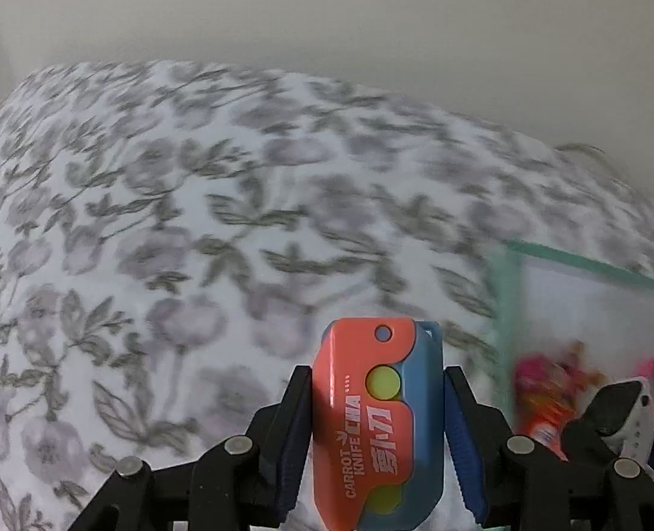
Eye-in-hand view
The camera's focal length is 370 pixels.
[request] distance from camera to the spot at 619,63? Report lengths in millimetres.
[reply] Around 287 millimetres
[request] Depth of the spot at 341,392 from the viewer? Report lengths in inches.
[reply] Around 4.0 inches
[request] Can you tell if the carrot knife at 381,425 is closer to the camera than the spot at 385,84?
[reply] Yep
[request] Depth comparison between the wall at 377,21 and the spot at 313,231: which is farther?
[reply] The wall at 377,21
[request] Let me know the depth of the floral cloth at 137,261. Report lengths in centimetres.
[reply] Around 29.4 centimetres
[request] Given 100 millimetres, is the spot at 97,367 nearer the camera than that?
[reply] Nope
